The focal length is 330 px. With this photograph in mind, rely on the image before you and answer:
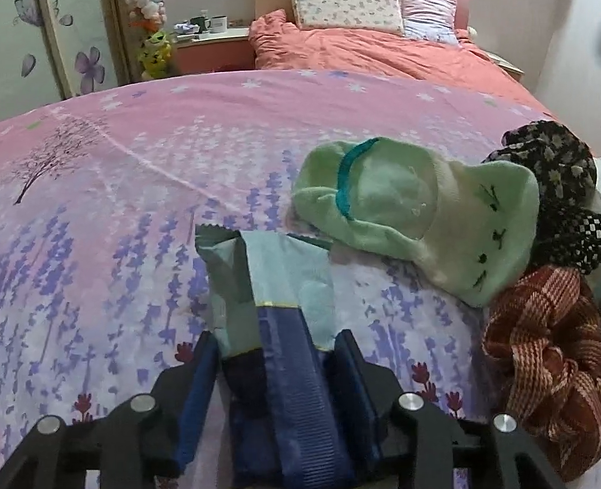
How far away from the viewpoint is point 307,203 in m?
0.172

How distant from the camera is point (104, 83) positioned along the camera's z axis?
1.498 meters

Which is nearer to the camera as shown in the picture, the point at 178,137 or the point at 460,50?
the point at 178,137

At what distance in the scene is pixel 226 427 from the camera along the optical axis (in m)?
0.103

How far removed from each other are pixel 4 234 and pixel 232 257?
0.189 meters

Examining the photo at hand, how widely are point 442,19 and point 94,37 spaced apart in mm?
2160

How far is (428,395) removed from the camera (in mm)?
115

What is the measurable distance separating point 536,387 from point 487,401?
0.092 ft

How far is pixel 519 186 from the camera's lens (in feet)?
0.403

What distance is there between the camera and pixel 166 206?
181 millimetres

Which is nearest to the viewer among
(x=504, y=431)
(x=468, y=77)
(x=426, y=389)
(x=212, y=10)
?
(x=504, y=431)

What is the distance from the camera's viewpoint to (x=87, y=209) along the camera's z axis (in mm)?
177

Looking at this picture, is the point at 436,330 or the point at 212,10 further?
the point at 212,10

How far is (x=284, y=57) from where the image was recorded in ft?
3.866

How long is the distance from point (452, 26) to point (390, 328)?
244.8cm

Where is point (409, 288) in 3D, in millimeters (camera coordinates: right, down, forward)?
(53, 20, 151)

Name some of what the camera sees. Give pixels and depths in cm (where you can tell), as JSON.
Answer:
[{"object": "green sock", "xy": [417, 209], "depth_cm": 15.7}, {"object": "red plaid scrunchie", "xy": [549, 369]}, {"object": "black floral scrunchie", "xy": [545, 155], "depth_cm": 15.0}, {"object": "pink bedspread", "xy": [64, 213], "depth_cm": 17.4}]

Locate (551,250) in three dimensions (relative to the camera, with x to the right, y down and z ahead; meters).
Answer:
(0.134, 0.001, 0.136)
